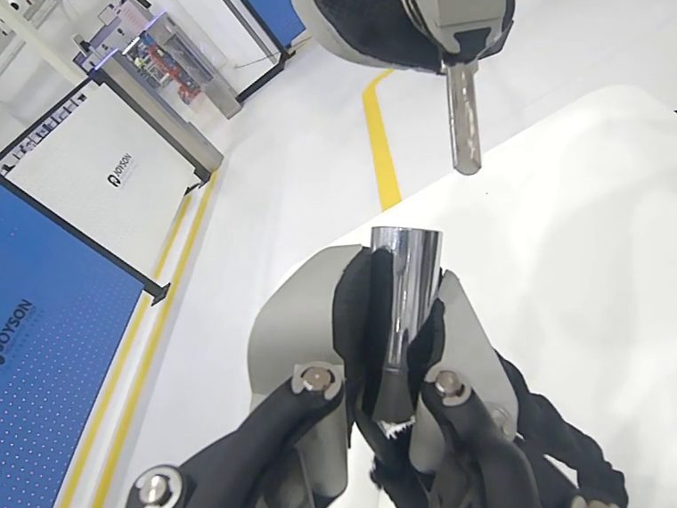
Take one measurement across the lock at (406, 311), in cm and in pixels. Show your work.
Real span ≈ 4.7 cm
Edge pixels: (406, 227), (406, 421)
Apparent span = 421 − 227 = 194 px
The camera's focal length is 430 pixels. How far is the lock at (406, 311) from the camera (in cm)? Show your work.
Distance = focal length × real span / apparent span = 430 × 4.7 / 194 = 10.4 cm
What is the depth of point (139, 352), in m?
2.475
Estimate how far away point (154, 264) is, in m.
2.980
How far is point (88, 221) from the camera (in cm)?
260.1
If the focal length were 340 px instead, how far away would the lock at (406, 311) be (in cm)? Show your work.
Distance = focal length × real span / apparent span = 340 × 4.7 / 194 = 8.2 cm
